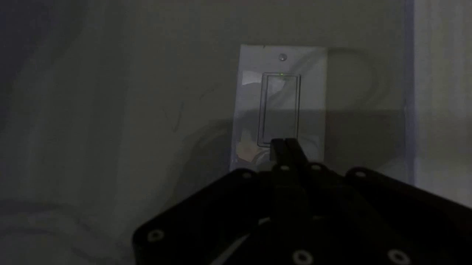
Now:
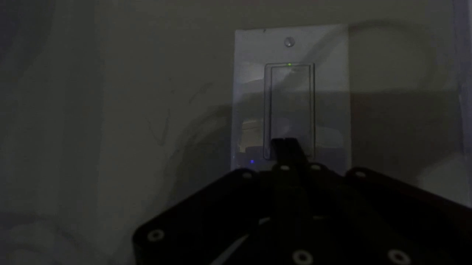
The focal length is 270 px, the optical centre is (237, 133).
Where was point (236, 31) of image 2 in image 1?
[242, 45]
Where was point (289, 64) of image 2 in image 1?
[281, 74]
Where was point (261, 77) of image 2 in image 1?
[259, 82]
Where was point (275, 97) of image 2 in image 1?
[269, 99]
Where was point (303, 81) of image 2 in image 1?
[291, 89]
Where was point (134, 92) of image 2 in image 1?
[153, 87]
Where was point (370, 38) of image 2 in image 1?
[343, 60]
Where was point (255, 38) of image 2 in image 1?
[256, 52]
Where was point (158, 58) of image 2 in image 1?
[176, 61]
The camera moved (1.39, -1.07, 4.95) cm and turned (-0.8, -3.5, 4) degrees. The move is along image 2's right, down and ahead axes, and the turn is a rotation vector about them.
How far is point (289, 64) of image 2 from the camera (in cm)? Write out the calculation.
In image 1: (281, 74)
Lens distortion: small
Without the rotation = (281, 74) rotated by (0.8, 3.5, -4) degrees = (294, 66)
Disparity in x = 294 - 289 = 5 px, too small to triangulate
Depth by eye ~ 19.1 cm
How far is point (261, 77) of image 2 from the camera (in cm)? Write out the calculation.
In image 1: (259, 82)
Lens distortion: small
Without the rotation = (259, 82) rotated by (0.8, 3.5, -4) degrees = (272, 76)
Disparity in x = 272 - 261 = 11 px
Pixels from centre = 272 - 237 = 35 px
Depth = (focal length * move right - pixels from centre * move ahead) / disparity = (270 * 1.39 - 35 * 4.95) / 11 = (375.3 - 173.25) / 11 = 202.05 / 11 = 18.4 cm
